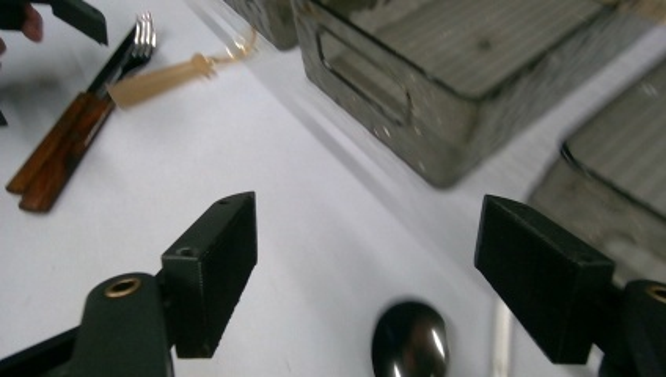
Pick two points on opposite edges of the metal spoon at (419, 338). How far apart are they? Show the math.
True span: about 3.3 cm
Edge pixels: (373, 338), (445, 338)
Span in the image = 445 - 373 = 72 px
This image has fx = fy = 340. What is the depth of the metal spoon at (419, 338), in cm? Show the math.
Depth = focal length * true span / span in the image = 340 * 3.3 / 72 = 15.6 cm
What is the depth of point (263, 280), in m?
0.191
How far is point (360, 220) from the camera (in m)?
0.204
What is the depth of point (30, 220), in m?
0.229
